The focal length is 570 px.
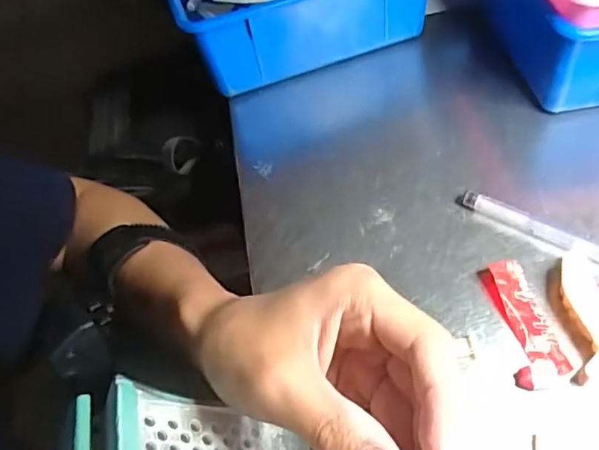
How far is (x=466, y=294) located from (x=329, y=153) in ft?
0.453

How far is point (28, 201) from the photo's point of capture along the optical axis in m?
0.377

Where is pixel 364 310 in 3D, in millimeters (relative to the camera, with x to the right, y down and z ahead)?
(24, 31, 201)

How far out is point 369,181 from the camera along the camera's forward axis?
0.342m

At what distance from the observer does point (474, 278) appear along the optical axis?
287 mm

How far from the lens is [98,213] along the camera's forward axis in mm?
385

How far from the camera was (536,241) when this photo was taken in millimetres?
294

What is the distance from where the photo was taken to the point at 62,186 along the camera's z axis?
0.395m

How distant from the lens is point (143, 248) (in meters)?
0.325

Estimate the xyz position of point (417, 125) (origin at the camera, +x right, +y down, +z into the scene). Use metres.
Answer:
(0.078, -0.065, 0.371)

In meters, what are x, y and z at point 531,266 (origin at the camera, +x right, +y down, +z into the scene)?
(0.121, 0.022, 0.286)

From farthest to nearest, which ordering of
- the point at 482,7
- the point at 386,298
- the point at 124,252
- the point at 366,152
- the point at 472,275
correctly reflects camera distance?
the point at 482,7 → the point at 366,152 → the point at 124,252 → the point at 472,275 → the point at 386,298

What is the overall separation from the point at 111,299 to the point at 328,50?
22.3 cm

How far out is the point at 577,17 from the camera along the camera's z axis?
29.6 cm

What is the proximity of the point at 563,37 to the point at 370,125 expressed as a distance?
12.8 centimetres

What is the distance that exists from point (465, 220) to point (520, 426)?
119 mm

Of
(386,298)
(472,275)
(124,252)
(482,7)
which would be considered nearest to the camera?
(386,298)

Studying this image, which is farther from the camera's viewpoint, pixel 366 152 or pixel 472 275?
pixel 366 152

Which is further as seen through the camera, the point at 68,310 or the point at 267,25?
the point at 267,25

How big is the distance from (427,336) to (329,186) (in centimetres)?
17.3

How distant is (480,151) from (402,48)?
4.78 inches

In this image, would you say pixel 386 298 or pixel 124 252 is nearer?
pixel 386 298

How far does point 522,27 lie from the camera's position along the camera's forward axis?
0.364 metres
